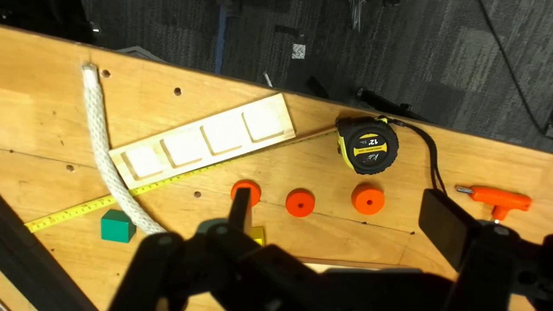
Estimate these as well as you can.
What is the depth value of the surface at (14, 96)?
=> 366 millimetres
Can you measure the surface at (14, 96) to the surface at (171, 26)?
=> 909 millimetres
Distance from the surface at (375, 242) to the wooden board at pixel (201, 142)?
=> 262 millimetres
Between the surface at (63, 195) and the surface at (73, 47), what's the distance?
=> 190 millimetres
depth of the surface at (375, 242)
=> 425 millimetres
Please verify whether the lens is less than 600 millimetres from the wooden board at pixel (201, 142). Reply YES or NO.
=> YES
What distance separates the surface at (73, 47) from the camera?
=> 343 millimetres
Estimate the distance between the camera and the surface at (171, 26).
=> 1171 millimetres
